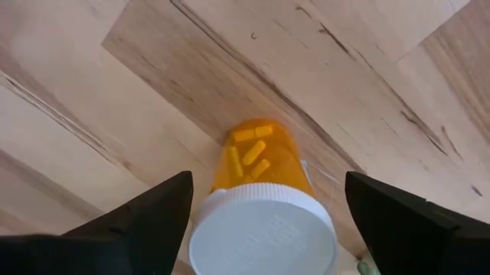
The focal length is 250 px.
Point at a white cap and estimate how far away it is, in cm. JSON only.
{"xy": [264, 232], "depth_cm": 7.0}
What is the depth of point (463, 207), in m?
0.143
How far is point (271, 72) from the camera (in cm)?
11.4
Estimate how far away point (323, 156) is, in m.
0.132
